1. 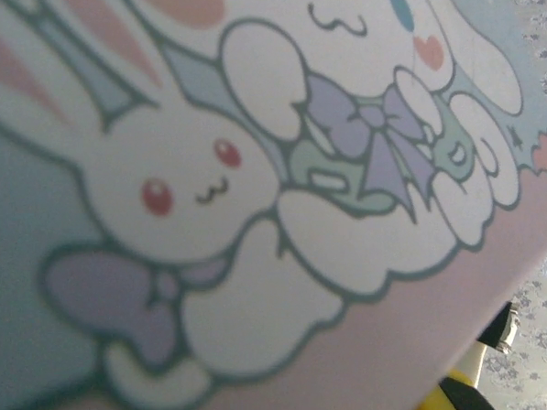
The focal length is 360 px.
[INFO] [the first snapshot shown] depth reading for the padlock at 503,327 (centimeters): 17
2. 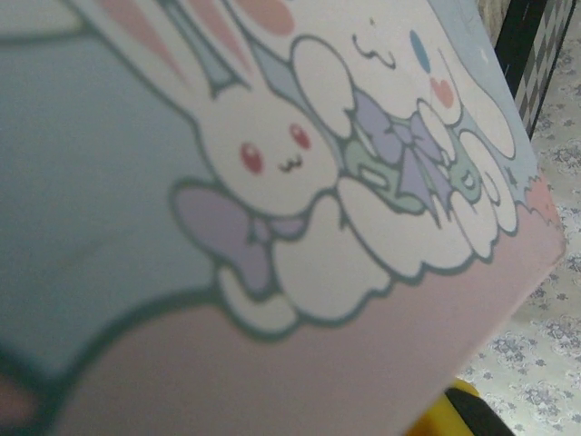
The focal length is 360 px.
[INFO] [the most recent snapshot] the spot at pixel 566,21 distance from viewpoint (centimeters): 54
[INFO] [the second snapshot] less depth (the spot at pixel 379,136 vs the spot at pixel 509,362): spot at pixel 379,136
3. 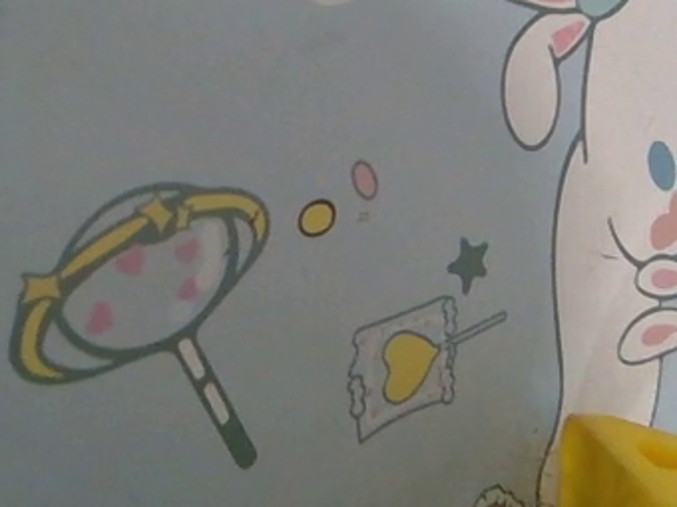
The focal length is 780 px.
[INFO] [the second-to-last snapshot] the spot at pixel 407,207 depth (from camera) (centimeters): 9
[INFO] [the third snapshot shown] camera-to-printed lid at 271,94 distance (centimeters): 7
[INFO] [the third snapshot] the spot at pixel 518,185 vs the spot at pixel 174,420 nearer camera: spot at pixel 174,420
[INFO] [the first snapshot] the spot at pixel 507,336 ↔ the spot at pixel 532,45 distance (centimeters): 62
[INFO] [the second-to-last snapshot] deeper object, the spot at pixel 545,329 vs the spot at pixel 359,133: spot at pixel 545,329
